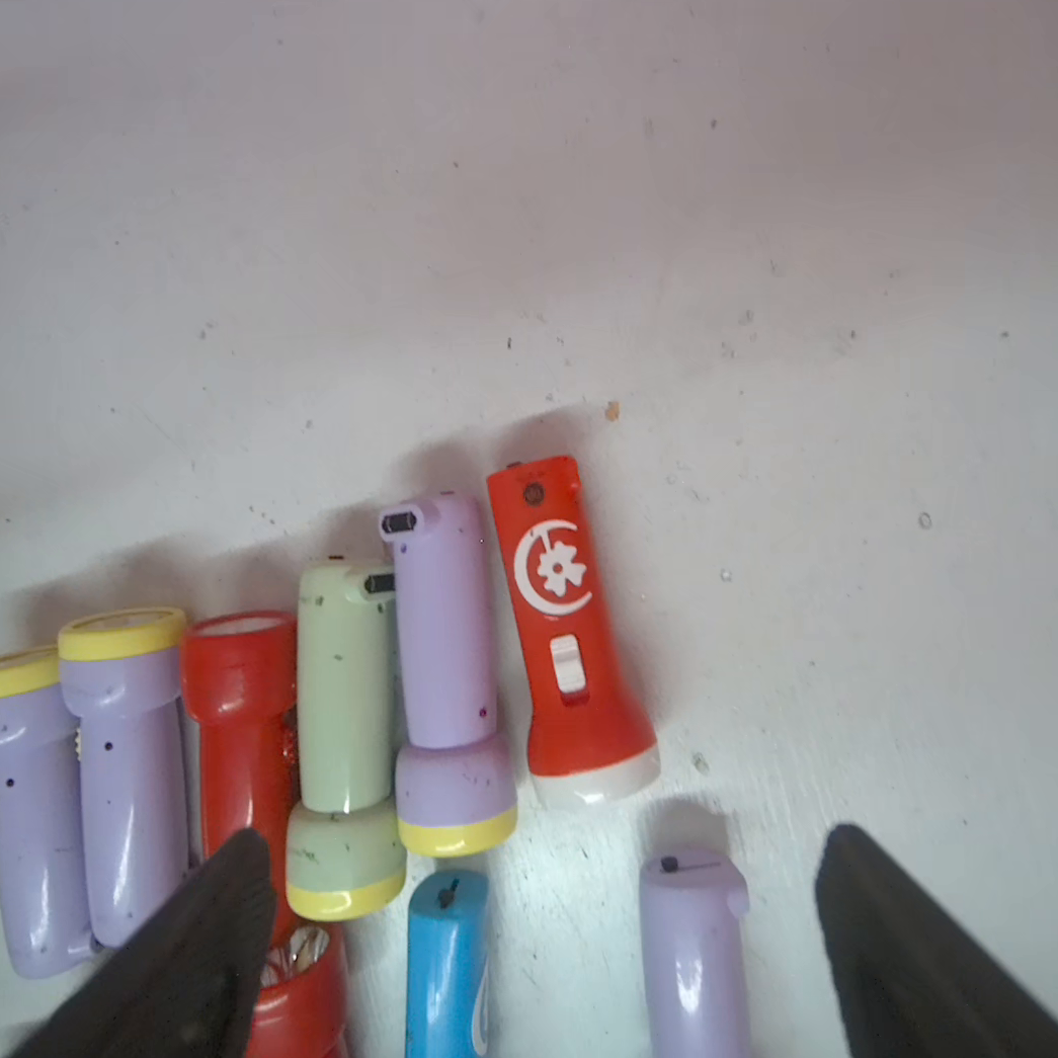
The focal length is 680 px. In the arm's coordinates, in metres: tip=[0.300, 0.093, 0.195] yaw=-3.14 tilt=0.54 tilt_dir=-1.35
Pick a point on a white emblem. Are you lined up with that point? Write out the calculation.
White emblem: pixel (563, 570)
Spot straight below the gripper: (604, 658)
Gap right in the picture ~ -0.015 m
Gap up in the picture ~ 0.029 m
Picture right, in the arm's axes = (cos(yaw), sin(yaw)) = (cos(-3.14), sin(-3.14)) = (-1.000, -0.002)
Picture up, in the arm's axes = (-sin(yaw), cos(yaw)) = (0.002, -1.000)
Move = gap right * picture right + gap up * picture up = -0.015 * (-1.000, -0.002) + 0.029 * (0.002, -1.000) = (0.015, -0.029) m
Goal = tip + move = (0.300, 0.093) + (0.015, -0.029) = (0.315, 0.064) m
Length of the move = sqrt(0.015**2 + (-0.029)**2) = 0.033 m
Lined up (within 0.02 m)? 0.033 >= 0.02, so no
